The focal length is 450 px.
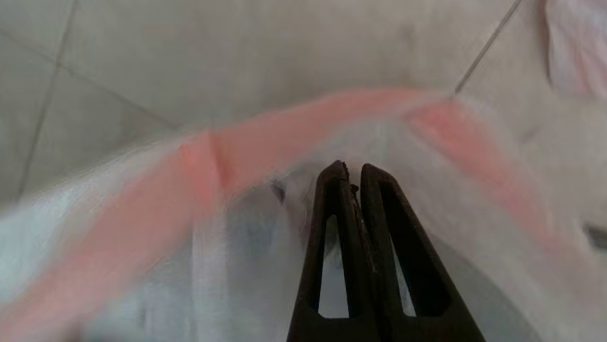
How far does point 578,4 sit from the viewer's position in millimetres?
296

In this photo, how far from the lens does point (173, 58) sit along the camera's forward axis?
0.39 m

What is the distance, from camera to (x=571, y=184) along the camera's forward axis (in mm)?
379

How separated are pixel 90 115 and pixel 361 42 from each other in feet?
0.82

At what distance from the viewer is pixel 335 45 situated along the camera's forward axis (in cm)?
36.8

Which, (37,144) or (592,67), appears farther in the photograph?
(37,144)

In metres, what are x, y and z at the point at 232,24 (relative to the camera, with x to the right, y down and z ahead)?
(-0.058, -0.119, 0.375)

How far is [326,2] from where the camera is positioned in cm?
35.8

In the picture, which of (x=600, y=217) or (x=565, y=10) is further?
(x=600, y=217)

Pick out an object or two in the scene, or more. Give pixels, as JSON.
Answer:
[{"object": "orange-red handle", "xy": [266, 145]}]

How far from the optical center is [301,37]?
37.0 cm

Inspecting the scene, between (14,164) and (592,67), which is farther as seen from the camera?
(14,164)

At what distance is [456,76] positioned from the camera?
36.2 centimetres

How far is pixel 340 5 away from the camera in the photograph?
35.7 centimetres

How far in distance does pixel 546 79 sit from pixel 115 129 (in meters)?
0.37

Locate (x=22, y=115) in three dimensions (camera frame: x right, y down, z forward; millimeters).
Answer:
(-259, -50, 426)

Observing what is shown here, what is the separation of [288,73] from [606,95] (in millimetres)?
247

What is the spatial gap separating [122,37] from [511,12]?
1.033ft
